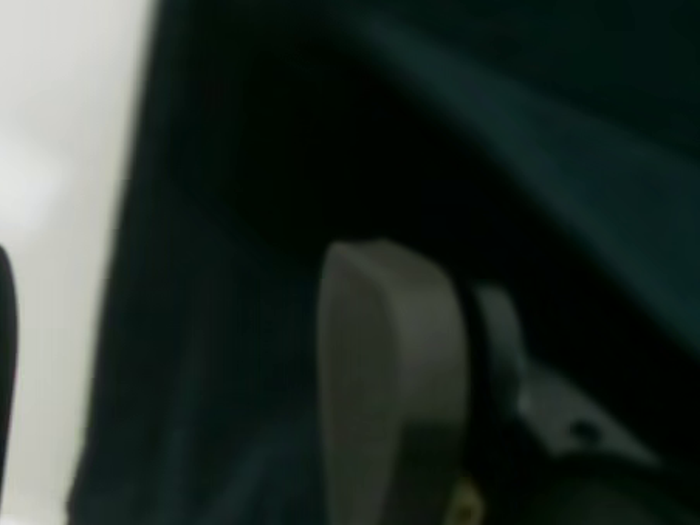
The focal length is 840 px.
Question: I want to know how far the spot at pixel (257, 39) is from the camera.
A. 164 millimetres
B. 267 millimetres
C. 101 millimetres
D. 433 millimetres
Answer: A.

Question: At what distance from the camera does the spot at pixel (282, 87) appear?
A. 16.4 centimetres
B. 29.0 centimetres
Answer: A.

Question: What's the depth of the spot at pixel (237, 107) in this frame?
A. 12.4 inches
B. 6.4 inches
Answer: B.

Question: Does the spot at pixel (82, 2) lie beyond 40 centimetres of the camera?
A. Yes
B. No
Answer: B.

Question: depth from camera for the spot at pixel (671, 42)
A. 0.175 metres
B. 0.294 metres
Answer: A.

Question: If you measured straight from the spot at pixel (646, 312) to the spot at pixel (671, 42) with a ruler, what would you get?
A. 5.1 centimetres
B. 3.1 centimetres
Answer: A.

